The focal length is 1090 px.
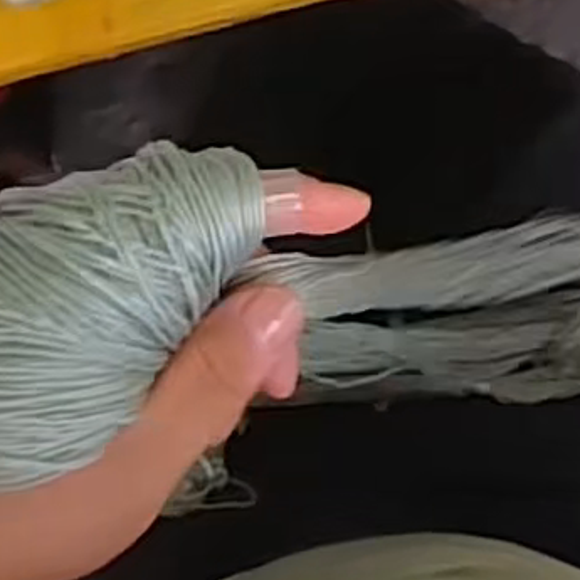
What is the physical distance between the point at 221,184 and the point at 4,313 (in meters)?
0.058

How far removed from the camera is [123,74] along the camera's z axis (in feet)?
3.489

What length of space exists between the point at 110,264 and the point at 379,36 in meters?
0.495

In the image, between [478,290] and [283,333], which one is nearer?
[283,333]

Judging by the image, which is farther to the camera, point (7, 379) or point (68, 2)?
point (68, 2)

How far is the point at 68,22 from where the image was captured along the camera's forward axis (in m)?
0.417

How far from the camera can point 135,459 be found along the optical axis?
0.867 feet

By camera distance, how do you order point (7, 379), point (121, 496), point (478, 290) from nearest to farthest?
point (7, 379) < point (121, 496) < point (478, 290)

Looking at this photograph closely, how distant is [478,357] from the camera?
453 millimetres

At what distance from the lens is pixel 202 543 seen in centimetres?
68.7

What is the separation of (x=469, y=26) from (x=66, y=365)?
52.8 centimetres

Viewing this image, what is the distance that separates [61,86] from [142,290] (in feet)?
2.811

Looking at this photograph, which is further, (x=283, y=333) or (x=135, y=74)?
(x=135, y=74)

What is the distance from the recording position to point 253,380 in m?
0.271

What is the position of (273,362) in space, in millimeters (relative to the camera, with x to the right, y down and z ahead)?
(-4, 18, 279)

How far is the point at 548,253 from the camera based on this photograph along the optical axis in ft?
1.403

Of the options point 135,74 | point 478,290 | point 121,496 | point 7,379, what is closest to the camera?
point 7,379

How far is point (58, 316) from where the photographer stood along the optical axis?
9.66 inches

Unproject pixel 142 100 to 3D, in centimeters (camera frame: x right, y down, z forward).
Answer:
(-14.3, -18.4, 106.6)

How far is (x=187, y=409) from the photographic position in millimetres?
265

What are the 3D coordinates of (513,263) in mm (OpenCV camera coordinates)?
(85, -10, 411)

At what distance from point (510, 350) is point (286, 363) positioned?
0.669 ft

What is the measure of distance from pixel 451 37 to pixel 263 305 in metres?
0.482
